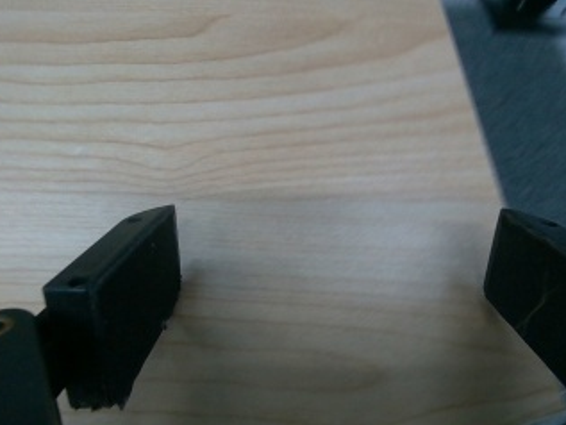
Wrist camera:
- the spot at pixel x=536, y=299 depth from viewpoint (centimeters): 7.6
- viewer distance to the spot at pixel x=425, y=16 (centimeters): 15.7
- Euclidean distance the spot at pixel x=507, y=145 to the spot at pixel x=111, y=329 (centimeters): 97.3
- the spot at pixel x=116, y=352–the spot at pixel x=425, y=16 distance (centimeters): 16.3
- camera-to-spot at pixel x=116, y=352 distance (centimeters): 6.5
